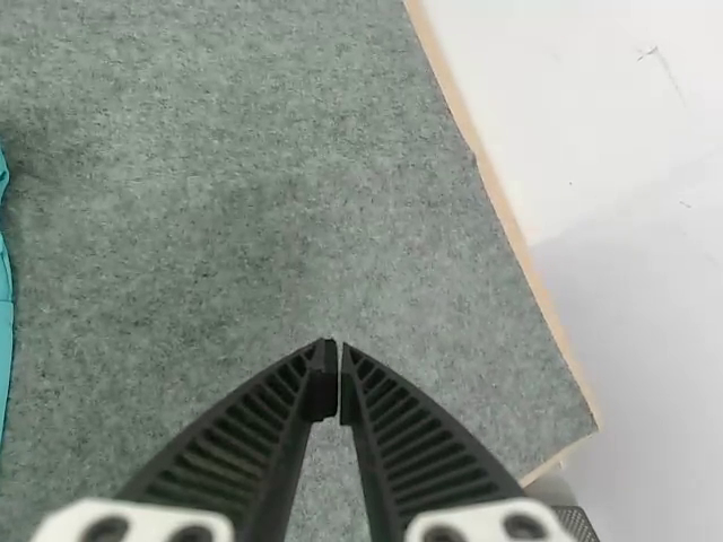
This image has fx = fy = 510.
The estimated depth of the surface at (655, 332) from the camera is 46cm.
The estimated depth of the surface at (214, 73) from the camera is 41cm.
The estimated depth of the surface at (689, 465) from the camera is 46cm.
The estimated depth of the surface at (349, 286) from the camera is 41cm.
